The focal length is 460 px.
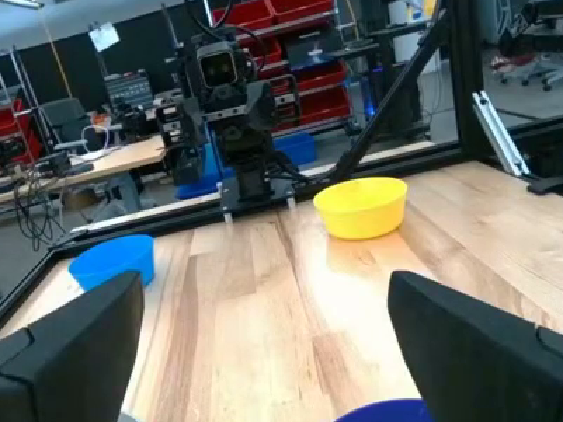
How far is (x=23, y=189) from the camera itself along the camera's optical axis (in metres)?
2.16

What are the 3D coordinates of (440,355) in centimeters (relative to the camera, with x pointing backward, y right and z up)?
(-8.9, 3.0, -2.7)

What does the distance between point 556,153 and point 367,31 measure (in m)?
3.69

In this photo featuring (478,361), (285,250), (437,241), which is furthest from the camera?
(285,250)

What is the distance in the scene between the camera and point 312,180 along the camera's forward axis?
803mm

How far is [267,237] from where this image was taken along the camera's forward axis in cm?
66.4

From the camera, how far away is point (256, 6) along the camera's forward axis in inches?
160.61

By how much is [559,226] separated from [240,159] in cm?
44.7

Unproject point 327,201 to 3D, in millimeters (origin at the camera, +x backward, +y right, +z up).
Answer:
(-665, 64, 14)

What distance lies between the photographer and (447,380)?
0.09m

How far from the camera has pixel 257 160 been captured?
759 mm

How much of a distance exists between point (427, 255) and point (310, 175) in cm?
33.1

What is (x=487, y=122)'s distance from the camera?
735 millimetres

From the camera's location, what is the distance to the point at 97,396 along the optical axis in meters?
0.08

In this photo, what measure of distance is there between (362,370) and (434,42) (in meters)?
0.57

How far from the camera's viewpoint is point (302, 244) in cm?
61.8

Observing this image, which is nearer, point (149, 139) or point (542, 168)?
point (542, 168)

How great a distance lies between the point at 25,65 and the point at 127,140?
1.61 meters

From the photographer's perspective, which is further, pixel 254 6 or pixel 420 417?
pixel 254 6

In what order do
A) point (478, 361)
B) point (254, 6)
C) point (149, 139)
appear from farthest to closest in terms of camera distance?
point (254, 6) → point (149, 139) → point (478, 361)

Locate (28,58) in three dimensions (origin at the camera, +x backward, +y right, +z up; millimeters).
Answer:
(-3747, -2212, 1344)

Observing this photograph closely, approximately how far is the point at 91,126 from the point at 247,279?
2.94 meters
